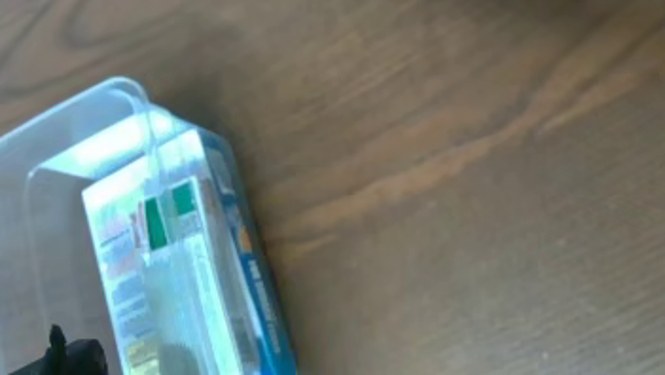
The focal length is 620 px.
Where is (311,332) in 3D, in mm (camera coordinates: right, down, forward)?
(-11, 91, 392)

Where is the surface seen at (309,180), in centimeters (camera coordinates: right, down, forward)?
(-1.3, -0.4, 40.5)

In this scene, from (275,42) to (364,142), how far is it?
100mm

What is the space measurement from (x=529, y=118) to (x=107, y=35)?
13.04 inches

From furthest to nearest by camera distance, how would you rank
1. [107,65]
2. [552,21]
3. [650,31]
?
1. [107,65]
2. [552,21]
3. [650,31]

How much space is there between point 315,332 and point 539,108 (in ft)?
0.64

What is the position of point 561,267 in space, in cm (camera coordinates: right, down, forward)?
(12.8, 4.5, 33.1)

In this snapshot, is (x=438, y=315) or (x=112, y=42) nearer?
(x=438, y=315)

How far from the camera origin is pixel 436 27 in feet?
1.25

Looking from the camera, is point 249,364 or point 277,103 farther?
point 277,103

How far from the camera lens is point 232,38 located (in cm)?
44.5

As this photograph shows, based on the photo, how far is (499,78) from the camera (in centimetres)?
35.9

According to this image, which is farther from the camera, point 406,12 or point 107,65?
point 107,65

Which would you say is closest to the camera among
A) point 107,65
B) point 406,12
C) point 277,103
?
point 406,12

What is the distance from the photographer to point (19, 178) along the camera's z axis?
1.325 ft

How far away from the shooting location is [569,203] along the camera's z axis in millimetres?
334

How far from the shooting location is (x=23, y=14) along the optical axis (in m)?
0.54

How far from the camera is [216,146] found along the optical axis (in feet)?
1.36

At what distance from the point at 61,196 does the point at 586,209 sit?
33.8cm

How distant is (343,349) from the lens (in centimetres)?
38.1

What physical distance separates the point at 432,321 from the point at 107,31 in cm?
33.5

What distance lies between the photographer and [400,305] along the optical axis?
369 millimetres

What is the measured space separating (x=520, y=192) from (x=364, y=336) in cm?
12.8
